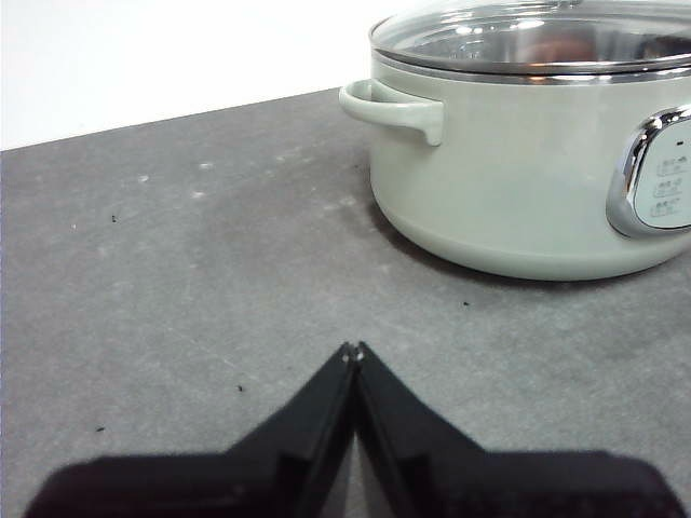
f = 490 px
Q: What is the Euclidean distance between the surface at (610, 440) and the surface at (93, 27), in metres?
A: 0.691 m
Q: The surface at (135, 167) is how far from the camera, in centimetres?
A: 54.4 cm
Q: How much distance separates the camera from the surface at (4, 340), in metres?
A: 0.317 m
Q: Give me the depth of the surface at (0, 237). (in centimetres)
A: 43.3 cm
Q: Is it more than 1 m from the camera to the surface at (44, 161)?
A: No
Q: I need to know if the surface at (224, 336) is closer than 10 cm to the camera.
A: No
